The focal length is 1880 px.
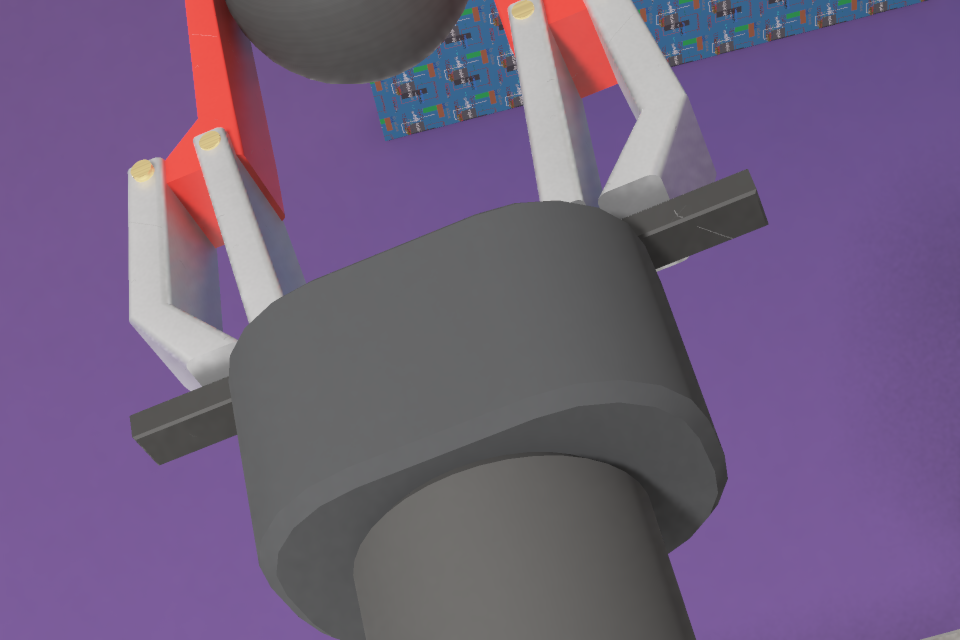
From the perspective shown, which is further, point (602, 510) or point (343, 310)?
point (343, 310)

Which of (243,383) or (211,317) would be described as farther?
(211,317)

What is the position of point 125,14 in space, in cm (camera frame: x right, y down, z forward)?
(-42.1, -36.3, 223.0)

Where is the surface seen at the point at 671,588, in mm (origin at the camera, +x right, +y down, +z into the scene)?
(30, 42, 292)

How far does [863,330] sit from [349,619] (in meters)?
1.470

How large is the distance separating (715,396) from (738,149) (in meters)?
0.323

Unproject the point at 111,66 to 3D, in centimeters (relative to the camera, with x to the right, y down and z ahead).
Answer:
(-42.6, -29.3, 216.9)

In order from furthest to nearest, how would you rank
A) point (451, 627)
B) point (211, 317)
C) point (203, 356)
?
point (211, 317) → point (203, 356) → point (451, 627)

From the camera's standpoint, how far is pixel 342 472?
0.295 m

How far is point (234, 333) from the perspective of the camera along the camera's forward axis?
1864 millimetres

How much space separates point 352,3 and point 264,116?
3.4 centimetres

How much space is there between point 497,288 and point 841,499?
136.6 cm

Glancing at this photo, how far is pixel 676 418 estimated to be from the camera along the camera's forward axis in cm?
30.0

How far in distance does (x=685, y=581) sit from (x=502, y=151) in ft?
1.877

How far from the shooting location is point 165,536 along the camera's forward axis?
67.38 inches

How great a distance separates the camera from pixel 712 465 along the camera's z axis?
0.312 meters

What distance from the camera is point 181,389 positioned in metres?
1.826

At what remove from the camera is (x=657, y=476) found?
1.021 feet

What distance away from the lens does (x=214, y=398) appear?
1.130ft

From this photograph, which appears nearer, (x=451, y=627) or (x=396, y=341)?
(x=451, y=627)

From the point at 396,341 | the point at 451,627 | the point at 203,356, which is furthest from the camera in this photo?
the point at 203,356

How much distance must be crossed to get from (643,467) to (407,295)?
0.048 metres

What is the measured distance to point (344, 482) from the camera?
0.295 meters
